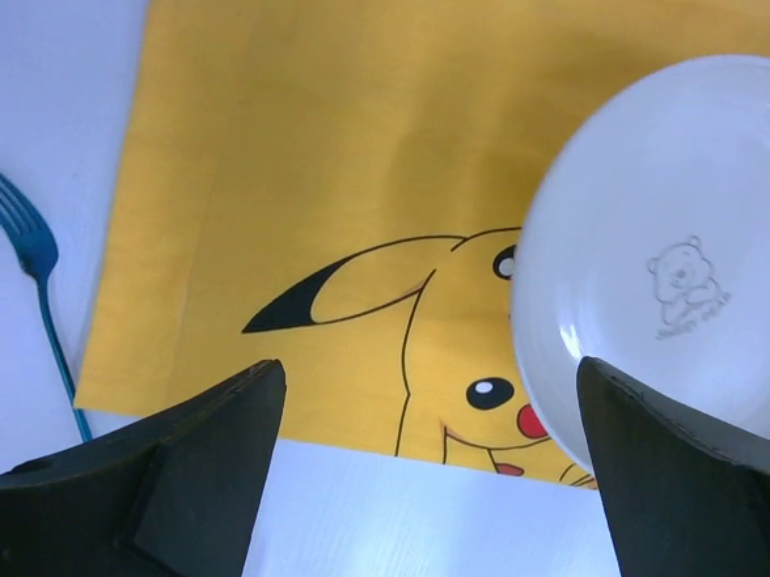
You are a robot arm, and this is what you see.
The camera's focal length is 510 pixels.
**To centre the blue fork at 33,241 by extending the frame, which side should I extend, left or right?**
left

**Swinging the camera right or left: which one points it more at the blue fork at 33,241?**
left

